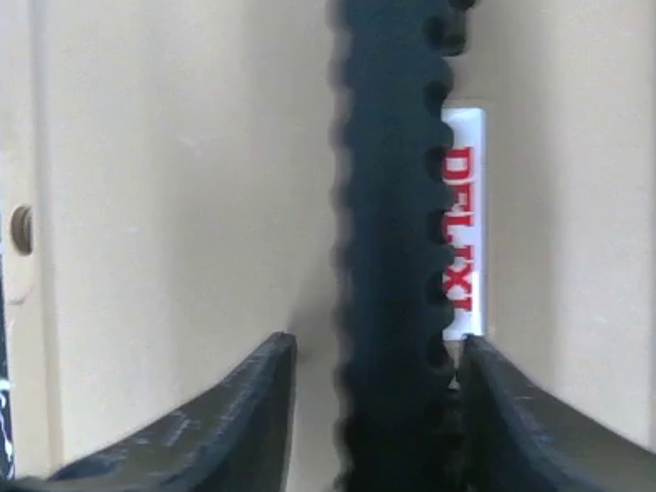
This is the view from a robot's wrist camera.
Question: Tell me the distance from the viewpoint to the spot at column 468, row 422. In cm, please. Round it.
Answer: 13 cm

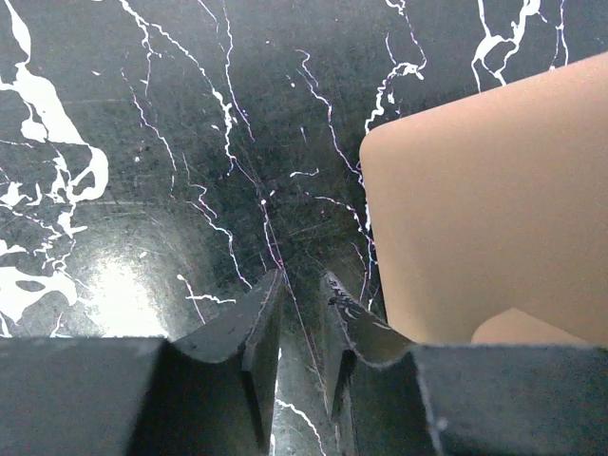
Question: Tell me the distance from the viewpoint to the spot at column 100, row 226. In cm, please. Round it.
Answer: 15 cm

